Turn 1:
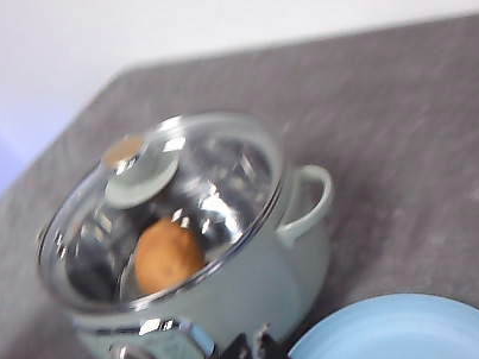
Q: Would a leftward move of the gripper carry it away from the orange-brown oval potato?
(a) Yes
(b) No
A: b
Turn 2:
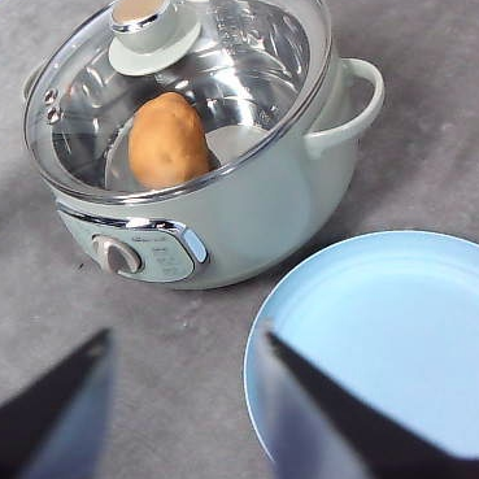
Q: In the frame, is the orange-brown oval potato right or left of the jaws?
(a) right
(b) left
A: b
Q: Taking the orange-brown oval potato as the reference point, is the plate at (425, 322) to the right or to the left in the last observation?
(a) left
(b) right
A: b
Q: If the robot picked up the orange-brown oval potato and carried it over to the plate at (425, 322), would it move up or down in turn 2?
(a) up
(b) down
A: b
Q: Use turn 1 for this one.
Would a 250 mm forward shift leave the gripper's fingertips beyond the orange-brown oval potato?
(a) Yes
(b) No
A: b
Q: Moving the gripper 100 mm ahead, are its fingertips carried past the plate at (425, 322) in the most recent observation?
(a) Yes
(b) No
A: b
